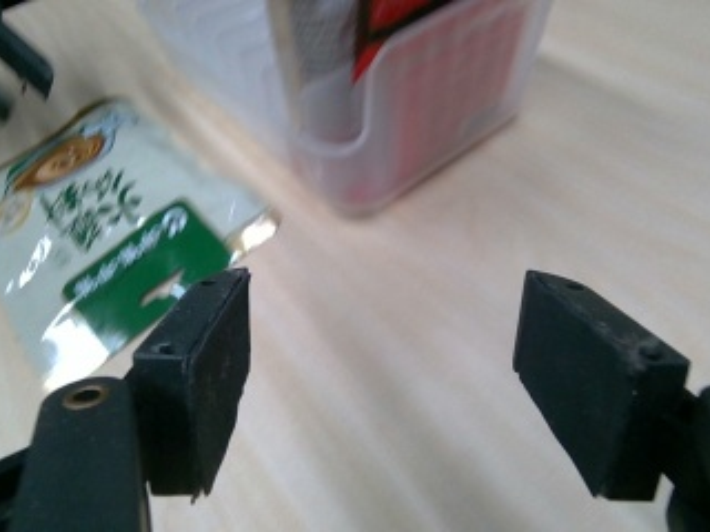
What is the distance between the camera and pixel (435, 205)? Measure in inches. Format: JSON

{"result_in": 9.6}

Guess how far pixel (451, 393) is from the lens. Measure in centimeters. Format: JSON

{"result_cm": 18.5}

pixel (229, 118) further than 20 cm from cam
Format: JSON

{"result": true}

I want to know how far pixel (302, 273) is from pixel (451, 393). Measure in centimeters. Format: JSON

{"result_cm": 8.6}

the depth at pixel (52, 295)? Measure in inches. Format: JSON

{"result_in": 8.9}

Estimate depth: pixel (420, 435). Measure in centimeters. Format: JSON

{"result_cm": 17.7}

